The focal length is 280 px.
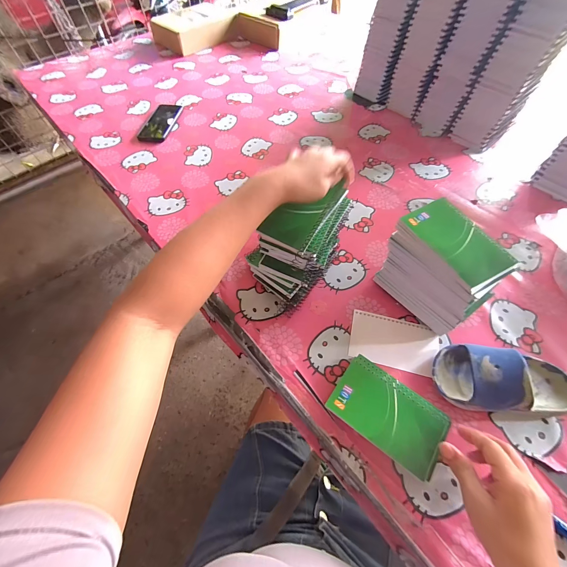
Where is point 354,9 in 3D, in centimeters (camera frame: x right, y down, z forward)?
(42.8, -167.1, 161.0)

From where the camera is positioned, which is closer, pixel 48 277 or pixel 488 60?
pixel 488 60

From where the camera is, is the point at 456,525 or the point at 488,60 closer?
the point at 456,525

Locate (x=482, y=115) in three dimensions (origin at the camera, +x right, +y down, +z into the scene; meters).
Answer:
(0.463, -0.394, 0.641)

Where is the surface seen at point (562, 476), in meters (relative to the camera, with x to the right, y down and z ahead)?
(0.335, 0.231, 0.357)

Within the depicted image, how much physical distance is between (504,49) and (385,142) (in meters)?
0.265

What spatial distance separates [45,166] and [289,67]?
44.24 inches

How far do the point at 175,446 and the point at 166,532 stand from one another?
0.258 metres

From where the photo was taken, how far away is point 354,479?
1.145 ft

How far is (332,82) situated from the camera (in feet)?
2.804

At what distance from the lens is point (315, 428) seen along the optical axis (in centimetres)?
37.6

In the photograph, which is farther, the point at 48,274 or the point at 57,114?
the point at 48,274

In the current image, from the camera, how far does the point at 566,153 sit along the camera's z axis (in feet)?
1.821

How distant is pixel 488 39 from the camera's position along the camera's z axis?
56.4 cm

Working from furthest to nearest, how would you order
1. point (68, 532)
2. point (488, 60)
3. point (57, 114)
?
point (57, 114) > point (488, 60) > point (68, 532)

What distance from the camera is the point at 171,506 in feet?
3.441

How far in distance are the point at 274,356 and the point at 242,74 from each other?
95.4 centimetres

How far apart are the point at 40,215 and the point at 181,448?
121.9cm

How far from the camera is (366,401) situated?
1.229ft

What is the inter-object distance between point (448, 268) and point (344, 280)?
0.541ft

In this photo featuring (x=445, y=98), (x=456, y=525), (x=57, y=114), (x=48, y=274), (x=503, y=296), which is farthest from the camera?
(x=48, y=274)

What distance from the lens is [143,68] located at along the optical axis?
0.921m

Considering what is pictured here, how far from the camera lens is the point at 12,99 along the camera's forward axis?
168.4 cm
